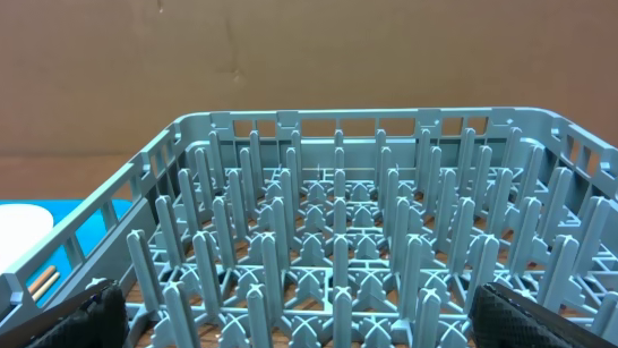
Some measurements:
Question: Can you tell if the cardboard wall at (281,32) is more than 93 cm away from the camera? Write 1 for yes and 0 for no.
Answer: 0

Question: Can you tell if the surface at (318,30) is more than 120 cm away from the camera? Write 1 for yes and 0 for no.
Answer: 0

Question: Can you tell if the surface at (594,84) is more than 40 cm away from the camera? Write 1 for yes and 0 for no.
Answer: 1

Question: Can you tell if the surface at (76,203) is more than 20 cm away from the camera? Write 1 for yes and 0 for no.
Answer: 1

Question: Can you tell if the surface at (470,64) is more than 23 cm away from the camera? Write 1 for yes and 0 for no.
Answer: 1

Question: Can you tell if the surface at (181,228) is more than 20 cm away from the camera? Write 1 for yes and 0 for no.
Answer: 1

